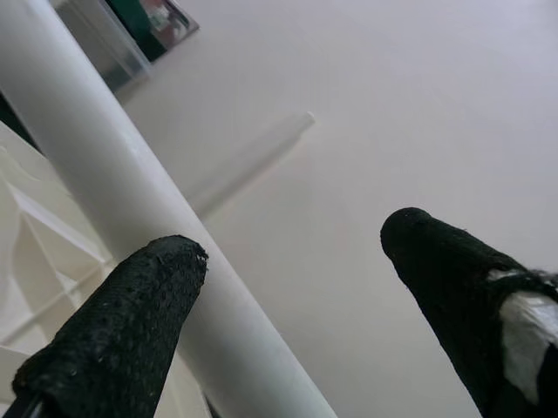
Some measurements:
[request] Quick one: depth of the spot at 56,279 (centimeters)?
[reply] 30.8 centimeters, roughly.
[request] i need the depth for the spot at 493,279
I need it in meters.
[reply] The spot at 493,279 sits about 0.060 meters away.
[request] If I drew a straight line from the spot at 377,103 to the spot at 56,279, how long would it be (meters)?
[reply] Straight line: 0.594 meters.
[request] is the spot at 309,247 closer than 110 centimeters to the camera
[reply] Yes.
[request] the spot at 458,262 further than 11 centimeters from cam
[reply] No.
